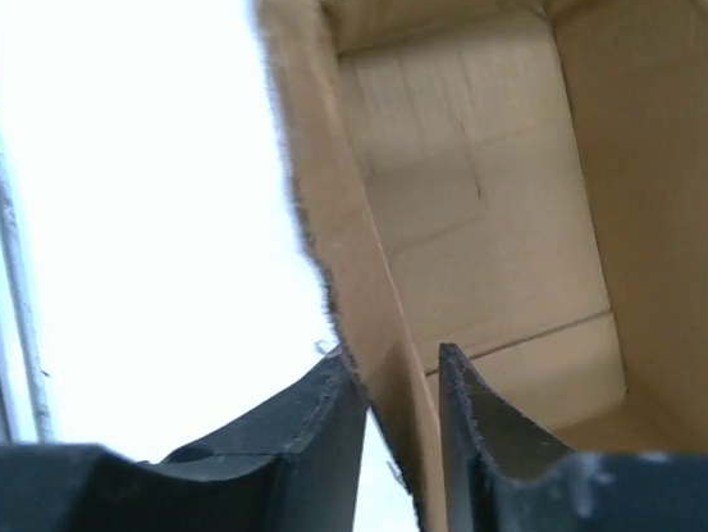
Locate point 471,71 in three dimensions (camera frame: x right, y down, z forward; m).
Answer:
(0.063, -0.103, 0.292)

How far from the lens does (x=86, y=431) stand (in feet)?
1.07

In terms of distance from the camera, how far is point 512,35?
290mm

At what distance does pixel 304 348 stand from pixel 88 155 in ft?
0.48

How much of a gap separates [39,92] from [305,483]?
0.941 ft

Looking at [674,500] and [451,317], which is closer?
[674,500]

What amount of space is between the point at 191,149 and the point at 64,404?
15.9 centimetres

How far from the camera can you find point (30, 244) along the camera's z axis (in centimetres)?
30.7

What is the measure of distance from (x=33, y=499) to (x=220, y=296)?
286mm

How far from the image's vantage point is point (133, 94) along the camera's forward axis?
29.2cm

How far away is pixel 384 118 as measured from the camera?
0.962 ft

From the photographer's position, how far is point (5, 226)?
0.31 metres

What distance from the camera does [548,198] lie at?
305 millimetres

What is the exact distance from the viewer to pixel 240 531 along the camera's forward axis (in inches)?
2.02

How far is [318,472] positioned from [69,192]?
0.27 m

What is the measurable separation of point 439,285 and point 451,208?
4.3 cm

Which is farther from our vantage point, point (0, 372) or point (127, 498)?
point (0, 372)

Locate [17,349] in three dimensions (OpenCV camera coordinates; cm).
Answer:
(-17.9, 4.5, 31.7)

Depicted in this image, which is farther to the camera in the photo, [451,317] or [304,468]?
[451,317]

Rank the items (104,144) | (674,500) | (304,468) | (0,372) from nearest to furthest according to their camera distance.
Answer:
(674,500) < (304,468) < (104,144) < (0,372)

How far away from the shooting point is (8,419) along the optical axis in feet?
1.07

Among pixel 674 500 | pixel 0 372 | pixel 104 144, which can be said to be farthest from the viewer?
pixel 0 372

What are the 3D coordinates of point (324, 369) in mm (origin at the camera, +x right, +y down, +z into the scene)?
(-6, 22, 116)
